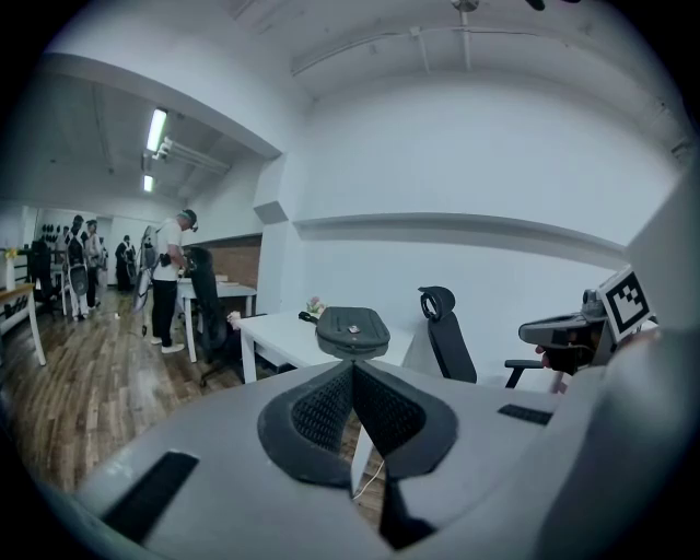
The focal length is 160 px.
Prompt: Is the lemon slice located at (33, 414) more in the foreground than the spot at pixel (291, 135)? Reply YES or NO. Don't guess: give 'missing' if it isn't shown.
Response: missing

